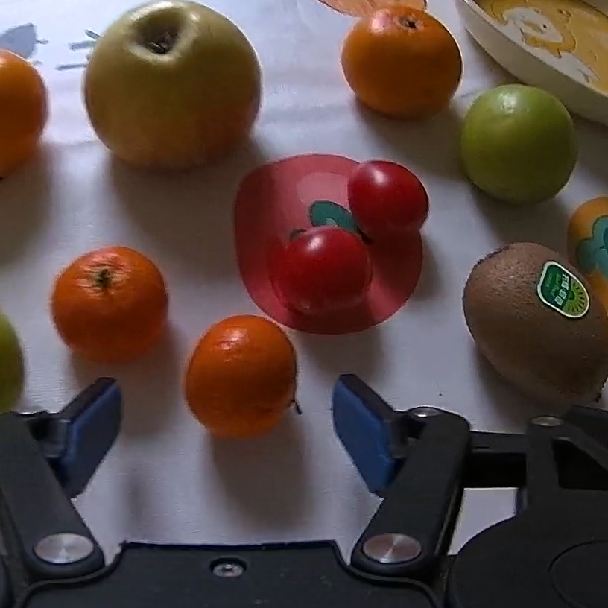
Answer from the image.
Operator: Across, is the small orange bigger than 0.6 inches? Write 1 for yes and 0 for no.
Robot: 1
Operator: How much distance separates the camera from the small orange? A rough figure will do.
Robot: The small orange sits about 6 inches away.
